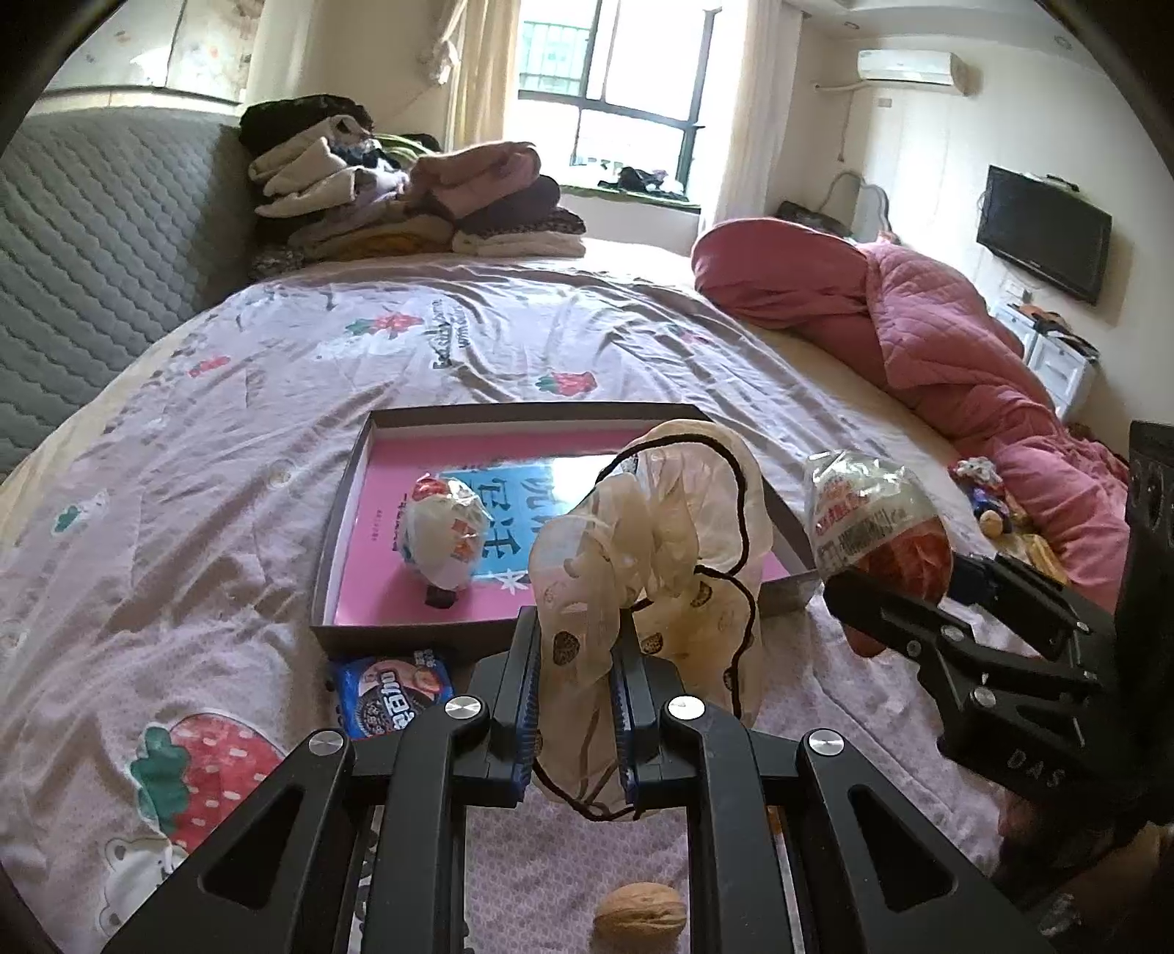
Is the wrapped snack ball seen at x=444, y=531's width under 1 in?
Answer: no
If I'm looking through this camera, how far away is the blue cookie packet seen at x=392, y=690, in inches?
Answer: 7.1 in
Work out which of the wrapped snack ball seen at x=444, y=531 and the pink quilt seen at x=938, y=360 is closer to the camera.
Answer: the wrapped snack ball
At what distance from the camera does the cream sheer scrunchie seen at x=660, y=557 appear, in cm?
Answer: 11.4 cm
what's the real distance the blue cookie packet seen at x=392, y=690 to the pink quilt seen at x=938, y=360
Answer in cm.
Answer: 83.0 cm
